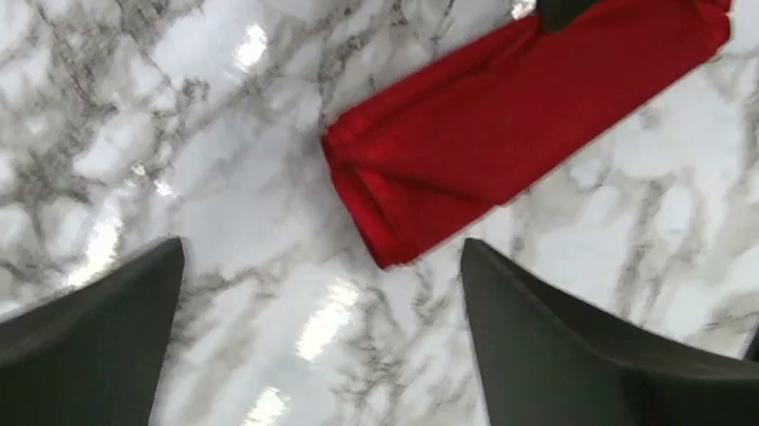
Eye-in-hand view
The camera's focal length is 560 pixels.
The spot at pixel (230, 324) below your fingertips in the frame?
Yes.
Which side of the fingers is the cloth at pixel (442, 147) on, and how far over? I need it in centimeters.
right 5.3
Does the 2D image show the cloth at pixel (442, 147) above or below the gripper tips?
Above.
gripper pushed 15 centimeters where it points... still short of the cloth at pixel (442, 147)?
No.
